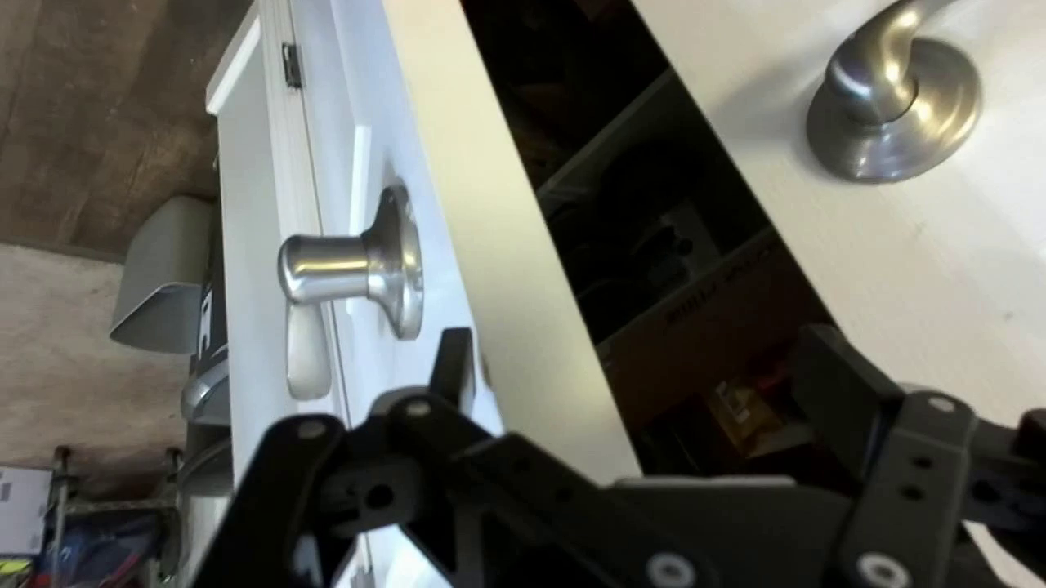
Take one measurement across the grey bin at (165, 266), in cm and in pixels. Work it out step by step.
Physical span ≈ 34.4 cm
Edges: (151, 350), (171, 198)
Apparent span = √((171 − 151)² + (350 − 198)²) = 153 px
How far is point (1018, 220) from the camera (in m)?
0.23
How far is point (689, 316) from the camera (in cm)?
66.8
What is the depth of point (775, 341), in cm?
60.2
